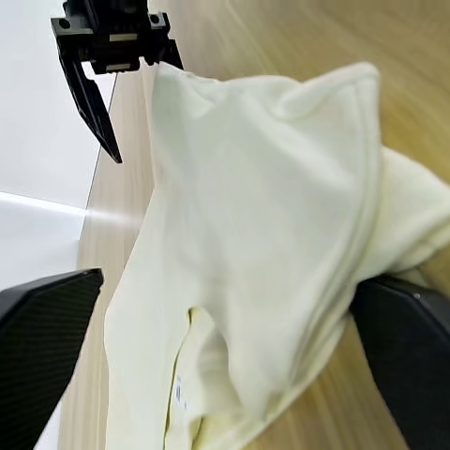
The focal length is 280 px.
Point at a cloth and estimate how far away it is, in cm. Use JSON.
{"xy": [283, 205], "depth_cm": 10.4}
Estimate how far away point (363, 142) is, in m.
0.080
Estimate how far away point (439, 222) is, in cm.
7.0
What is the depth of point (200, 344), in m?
0.168
